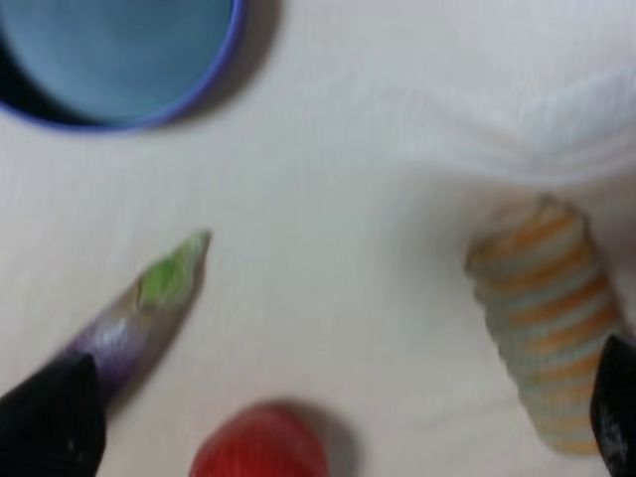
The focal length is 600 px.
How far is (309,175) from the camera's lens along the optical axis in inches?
11.55

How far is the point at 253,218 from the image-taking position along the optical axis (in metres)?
0.296

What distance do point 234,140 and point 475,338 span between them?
0.154 m

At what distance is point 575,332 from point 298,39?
182 millimetres

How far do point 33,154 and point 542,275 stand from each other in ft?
0.802

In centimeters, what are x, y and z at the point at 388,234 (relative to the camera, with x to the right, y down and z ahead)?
(3.2, -0.4, 29.6)

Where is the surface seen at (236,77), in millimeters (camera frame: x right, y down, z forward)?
(-41, -78, 289)

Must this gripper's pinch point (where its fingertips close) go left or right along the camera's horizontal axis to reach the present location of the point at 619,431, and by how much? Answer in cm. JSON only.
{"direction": "right", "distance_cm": 5.4}

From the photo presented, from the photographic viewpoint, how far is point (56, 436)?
9.9 cm

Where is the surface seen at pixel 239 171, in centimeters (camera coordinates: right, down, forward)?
(-4.0, -3.4, 29.4)

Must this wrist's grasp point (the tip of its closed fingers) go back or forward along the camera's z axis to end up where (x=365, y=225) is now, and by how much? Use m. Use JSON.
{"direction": "forward", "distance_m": 0.172}

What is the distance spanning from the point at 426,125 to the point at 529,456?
175mm

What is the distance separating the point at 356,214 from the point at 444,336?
0.076 metres

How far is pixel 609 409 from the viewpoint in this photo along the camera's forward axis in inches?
4.74

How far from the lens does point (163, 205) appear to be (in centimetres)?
29.7

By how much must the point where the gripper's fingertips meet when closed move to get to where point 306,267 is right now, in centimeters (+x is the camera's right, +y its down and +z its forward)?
(-1.1, -1.7, 17.5)

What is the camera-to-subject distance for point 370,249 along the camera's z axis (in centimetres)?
29.7

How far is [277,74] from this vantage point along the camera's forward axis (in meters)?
0.288

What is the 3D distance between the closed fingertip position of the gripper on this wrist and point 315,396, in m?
0.189

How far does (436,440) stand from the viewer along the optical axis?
1.014 ft

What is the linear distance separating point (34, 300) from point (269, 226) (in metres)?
0.124

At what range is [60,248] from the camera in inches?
11.86
